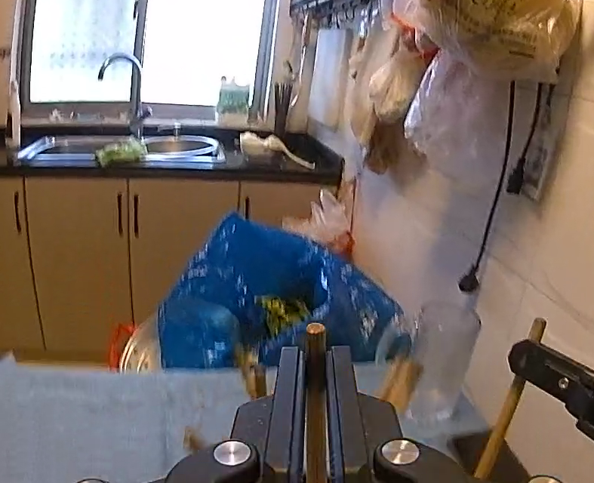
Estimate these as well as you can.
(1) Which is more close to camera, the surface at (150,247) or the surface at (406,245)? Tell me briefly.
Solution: Looks like the surface at (406,245).
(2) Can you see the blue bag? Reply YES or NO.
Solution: YES
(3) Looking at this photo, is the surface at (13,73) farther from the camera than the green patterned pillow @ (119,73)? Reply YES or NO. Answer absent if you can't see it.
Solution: absent
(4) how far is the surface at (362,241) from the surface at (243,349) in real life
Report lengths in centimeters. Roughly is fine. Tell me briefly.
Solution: That's roughly 63 cm.
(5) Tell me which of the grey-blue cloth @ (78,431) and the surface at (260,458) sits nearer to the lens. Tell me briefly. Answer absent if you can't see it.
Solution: The surface at (260,458) is nearer.
